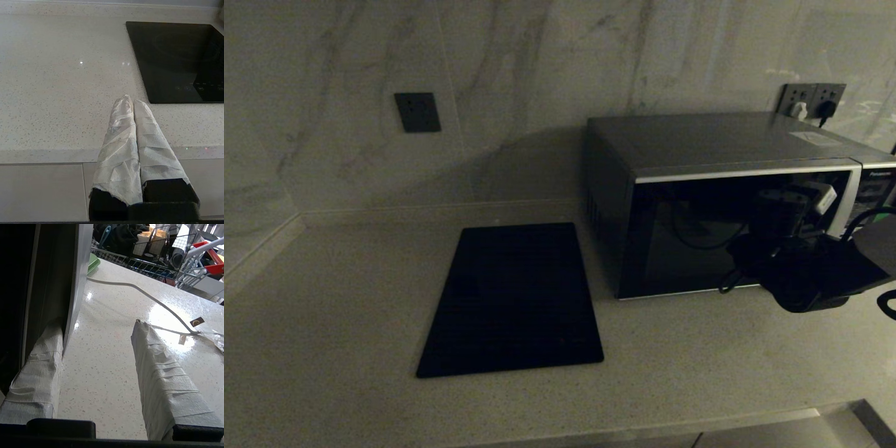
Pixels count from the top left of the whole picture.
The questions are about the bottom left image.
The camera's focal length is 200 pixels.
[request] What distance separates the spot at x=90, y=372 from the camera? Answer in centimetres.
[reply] Maybe 32.9 centimetres.
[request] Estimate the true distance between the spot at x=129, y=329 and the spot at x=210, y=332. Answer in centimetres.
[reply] Approximately 21.7 centimetres.
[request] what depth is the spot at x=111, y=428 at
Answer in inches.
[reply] 10.6 inches from the camera.
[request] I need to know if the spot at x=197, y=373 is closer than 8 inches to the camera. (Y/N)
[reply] N
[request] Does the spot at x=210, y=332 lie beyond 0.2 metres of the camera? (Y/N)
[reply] Y
